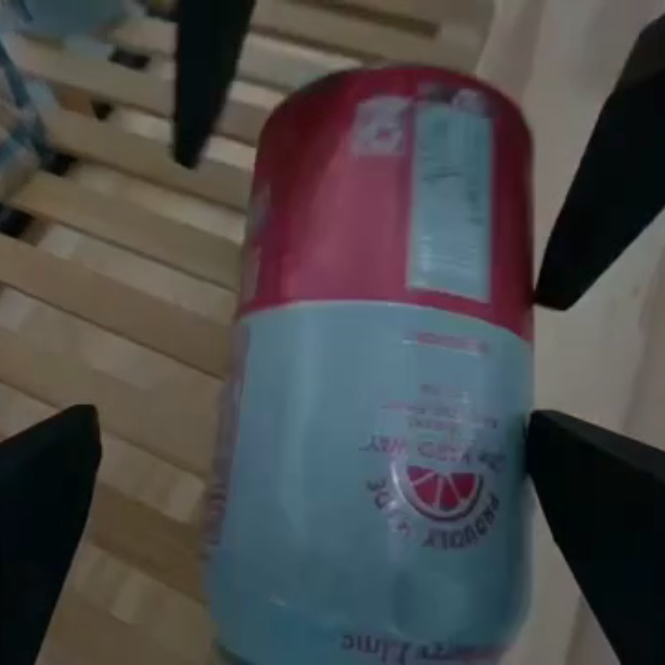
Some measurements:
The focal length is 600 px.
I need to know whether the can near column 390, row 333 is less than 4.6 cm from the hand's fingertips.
Yes.
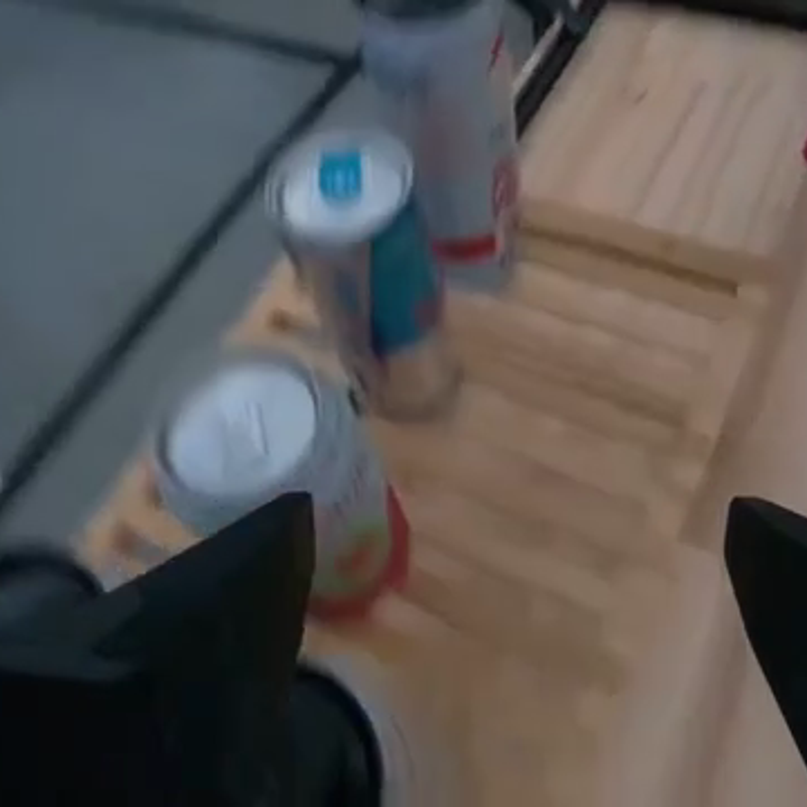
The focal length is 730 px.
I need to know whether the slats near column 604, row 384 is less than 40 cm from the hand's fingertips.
Yes.
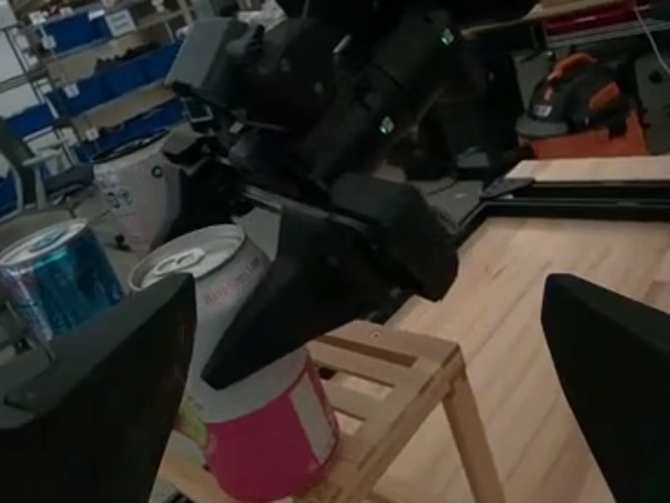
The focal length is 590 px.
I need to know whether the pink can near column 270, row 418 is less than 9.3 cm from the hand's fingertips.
No.
